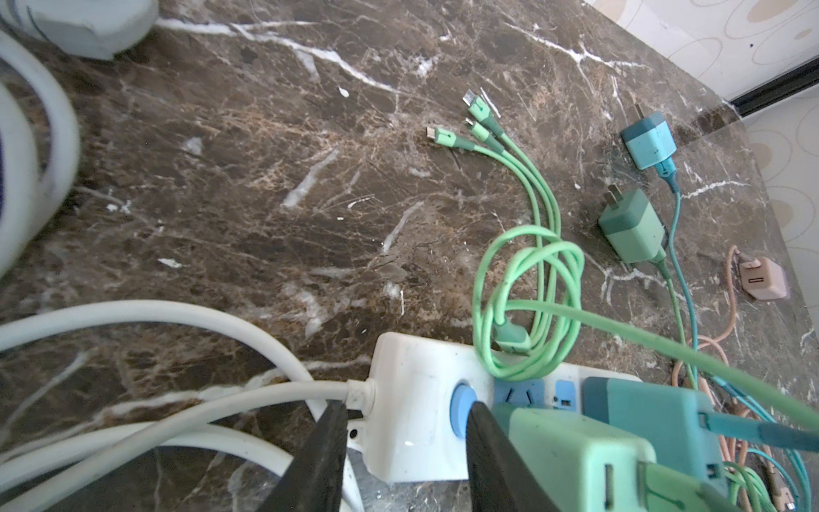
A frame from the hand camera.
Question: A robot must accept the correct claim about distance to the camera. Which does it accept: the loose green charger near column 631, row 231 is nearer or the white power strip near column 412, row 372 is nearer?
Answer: the white power strip is nearer

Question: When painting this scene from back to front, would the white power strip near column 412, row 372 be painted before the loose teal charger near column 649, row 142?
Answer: no

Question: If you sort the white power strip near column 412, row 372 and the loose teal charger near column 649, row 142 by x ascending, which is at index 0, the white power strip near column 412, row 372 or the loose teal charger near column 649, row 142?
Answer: the white power strip

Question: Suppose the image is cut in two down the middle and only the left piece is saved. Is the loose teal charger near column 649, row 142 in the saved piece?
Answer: no

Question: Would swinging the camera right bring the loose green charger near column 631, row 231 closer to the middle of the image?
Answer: yes

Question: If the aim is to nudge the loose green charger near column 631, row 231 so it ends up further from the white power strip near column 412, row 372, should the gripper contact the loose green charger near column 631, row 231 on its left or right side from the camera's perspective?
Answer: left

